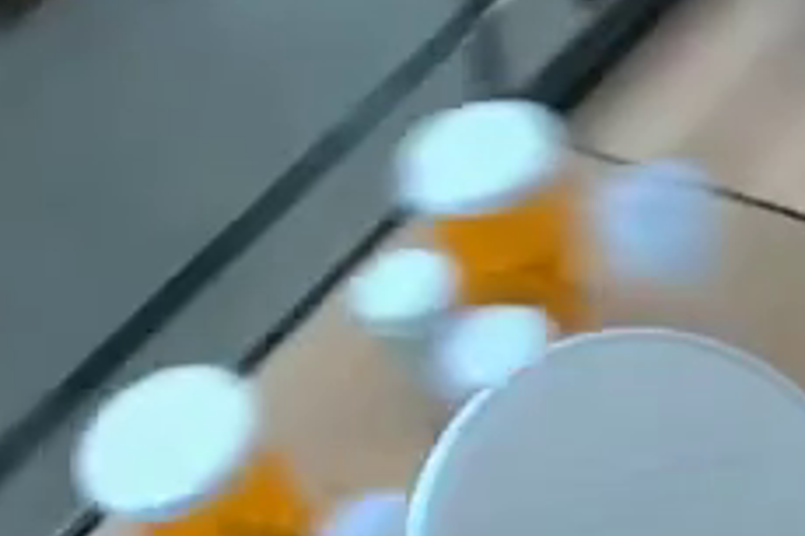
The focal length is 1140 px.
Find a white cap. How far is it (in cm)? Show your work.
Position in the image: (169, 439)
Edges: (82, 492), (255, 393)
Size in pixels = sqrt((255 - 82)^2 + (492 - 393)^2) = 199 px
Real size: about 4.7 cm
Distance = focal length * real size / size in pixels = 1140 * 4.7 / 199 = 26.9 cm
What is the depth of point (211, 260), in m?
1.81
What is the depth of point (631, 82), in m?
0.52
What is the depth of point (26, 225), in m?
1.94
